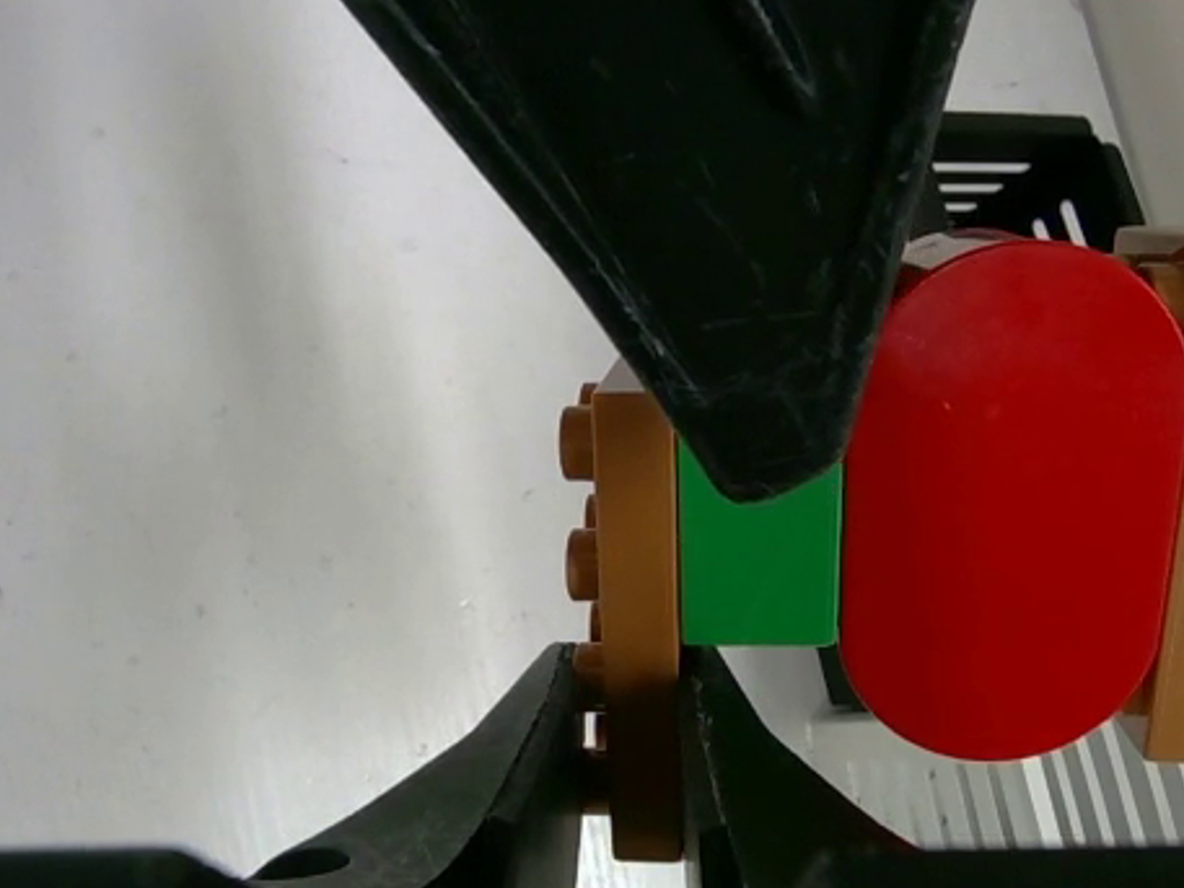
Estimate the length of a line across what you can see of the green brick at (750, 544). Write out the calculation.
Physical span ≈ 1.8 cm
Opposite edges: (680, 543), (838, 546)
Span in pixels = √((838 - 680)² + (546 - 543)²) = 158 px
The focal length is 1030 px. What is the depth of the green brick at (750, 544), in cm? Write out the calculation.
Depth = focal length × physical span / span in pixels = 1030 × 1.8 / 158 = 11.7 cm
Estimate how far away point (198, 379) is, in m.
0.295
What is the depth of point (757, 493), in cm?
10.0
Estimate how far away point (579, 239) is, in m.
0.086
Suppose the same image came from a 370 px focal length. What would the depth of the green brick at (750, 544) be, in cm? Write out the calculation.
Depth = focal length × physical span / span in pixels = 370 × 1.8 / 158 = 4.2 cm
